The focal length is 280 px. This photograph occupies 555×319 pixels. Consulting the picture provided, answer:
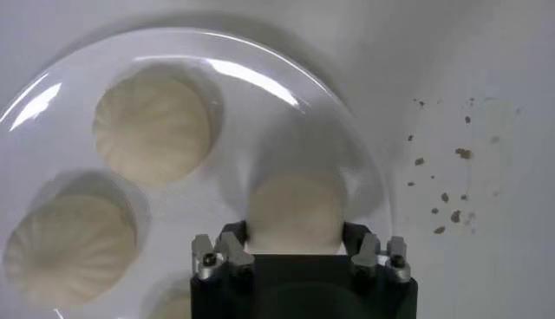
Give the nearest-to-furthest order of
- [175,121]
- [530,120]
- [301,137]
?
1. [175,121]
2. [301,137]
3. [530,120]

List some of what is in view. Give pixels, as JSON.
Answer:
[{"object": "steamed bun", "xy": [297, 214]}]

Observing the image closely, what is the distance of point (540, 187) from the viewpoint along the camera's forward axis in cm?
25.0

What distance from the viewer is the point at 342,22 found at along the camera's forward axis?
232 millimetres

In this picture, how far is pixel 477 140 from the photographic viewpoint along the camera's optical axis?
24.4 cm

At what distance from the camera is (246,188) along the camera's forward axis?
0.231 metres

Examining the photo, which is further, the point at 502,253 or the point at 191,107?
the point at 502,253

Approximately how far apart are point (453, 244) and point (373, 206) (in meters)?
0.087

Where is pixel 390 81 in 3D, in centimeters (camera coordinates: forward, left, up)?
(23.7, -9.2, 6.7)

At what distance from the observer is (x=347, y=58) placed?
0.234 metres

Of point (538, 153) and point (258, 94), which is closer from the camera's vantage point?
point (258, 94)

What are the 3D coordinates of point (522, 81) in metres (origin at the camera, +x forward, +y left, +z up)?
(0.243, -0.209, 0.069)

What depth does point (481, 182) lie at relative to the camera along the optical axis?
9.71 inches

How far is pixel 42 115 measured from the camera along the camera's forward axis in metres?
0.204

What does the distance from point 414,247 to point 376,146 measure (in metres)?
0.095

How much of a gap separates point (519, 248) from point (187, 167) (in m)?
0.295

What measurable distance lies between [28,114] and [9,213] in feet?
0.249

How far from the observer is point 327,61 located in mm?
234
